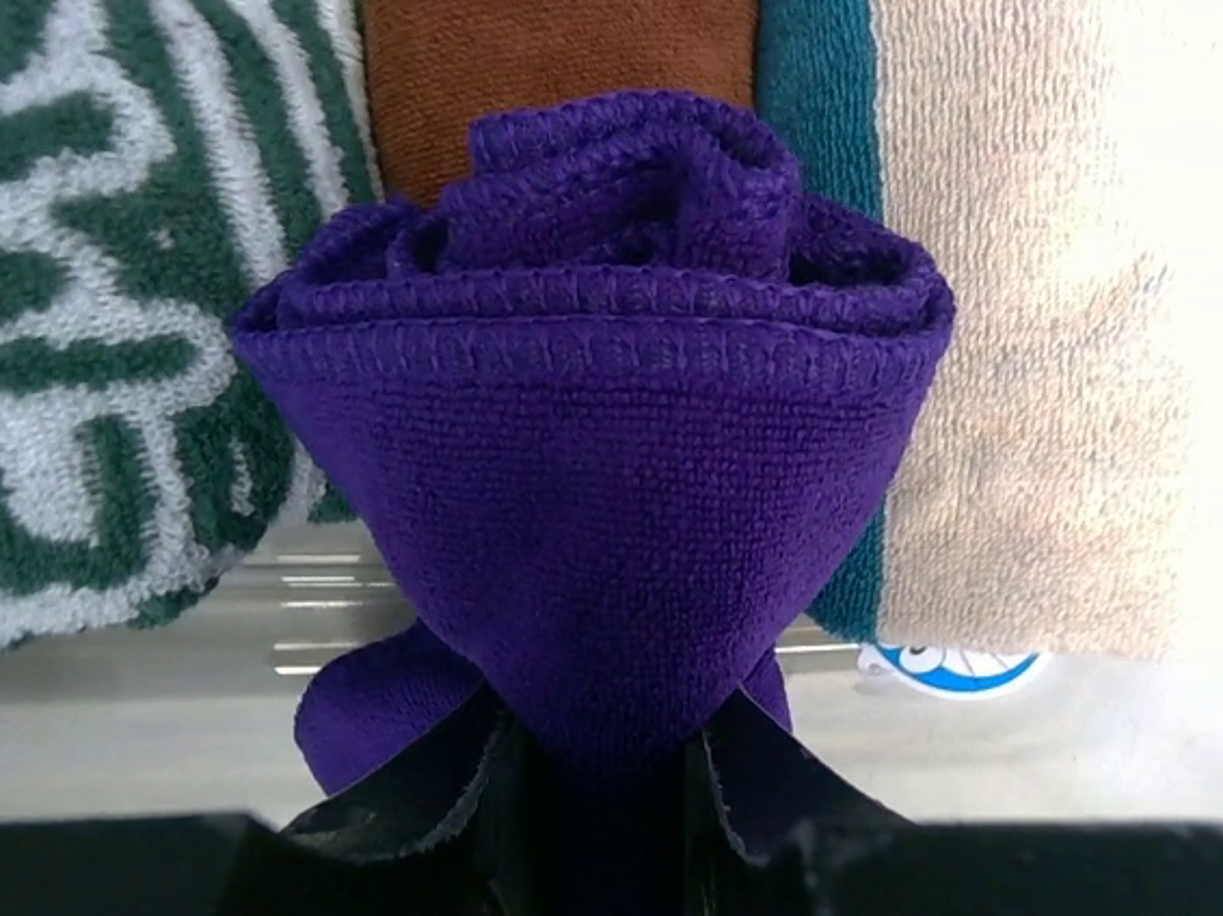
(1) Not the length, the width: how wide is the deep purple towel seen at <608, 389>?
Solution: 7.1 centimeters
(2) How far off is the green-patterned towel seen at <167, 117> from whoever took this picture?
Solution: 11.4 centimeters
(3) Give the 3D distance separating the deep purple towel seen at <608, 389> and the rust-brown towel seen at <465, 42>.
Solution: 9.3 centimeters
